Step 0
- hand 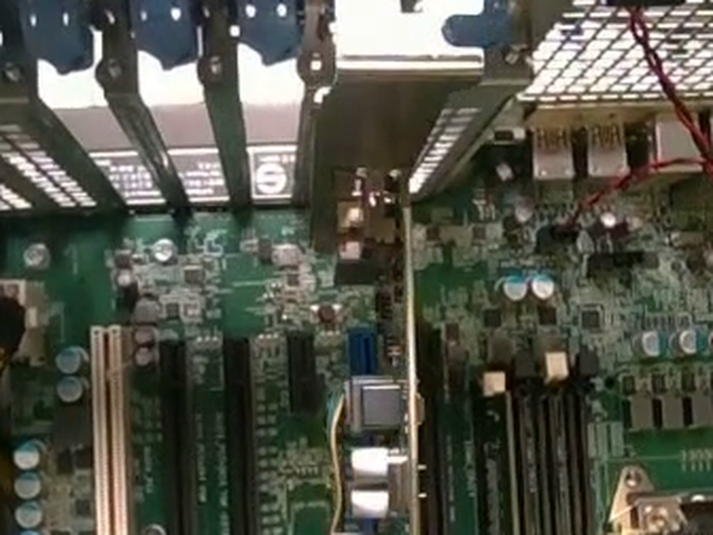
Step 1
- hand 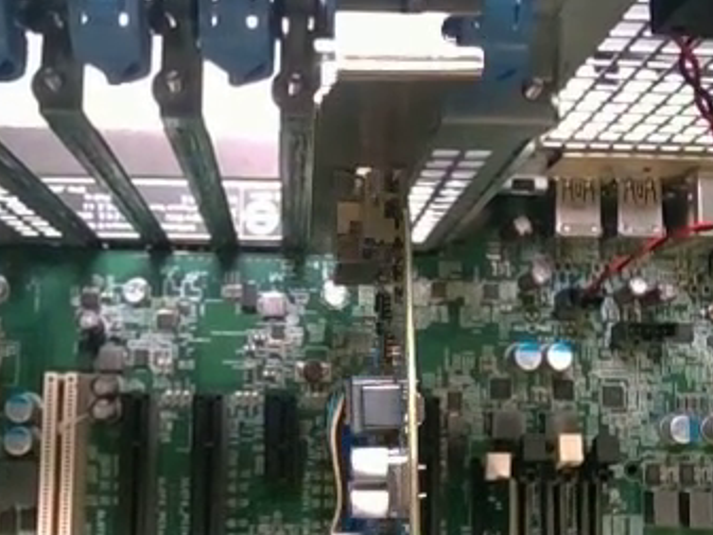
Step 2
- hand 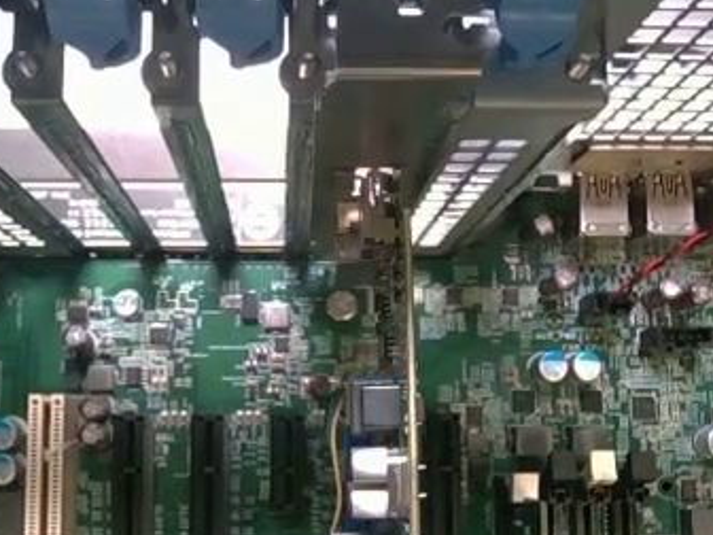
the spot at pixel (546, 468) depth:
22.2 centimeters
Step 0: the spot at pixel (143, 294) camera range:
27.2 centimeters
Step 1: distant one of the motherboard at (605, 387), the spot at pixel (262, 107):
The motherboard at (605, 387)
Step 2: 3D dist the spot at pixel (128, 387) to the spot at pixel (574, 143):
13.0 centimeters
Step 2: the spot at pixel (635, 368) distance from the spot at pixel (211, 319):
11.8 centimeters
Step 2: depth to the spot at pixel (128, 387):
22.0 centimeters
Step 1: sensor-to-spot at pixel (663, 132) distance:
21.2 centimeters
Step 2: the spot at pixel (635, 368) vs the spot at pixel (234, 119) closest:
The spot at pixel (234, 119)
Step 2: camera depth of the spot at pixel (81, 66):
12.3 centimeters
